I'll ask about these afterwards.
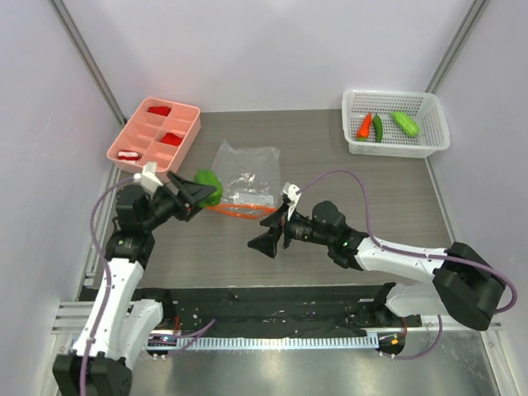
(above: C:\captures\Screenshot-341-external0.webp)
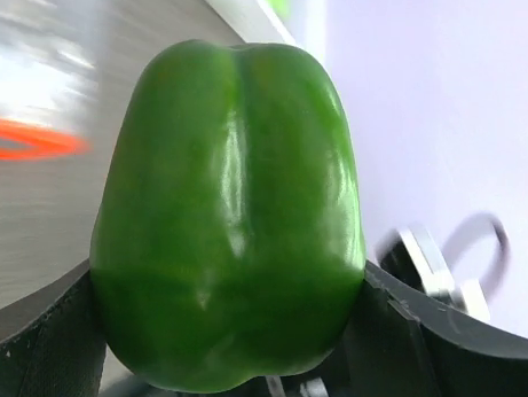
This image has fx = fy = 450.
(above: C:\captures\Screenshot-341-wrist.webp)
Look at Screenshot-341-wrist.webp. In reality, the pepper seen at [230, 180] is 2.4 in wide.
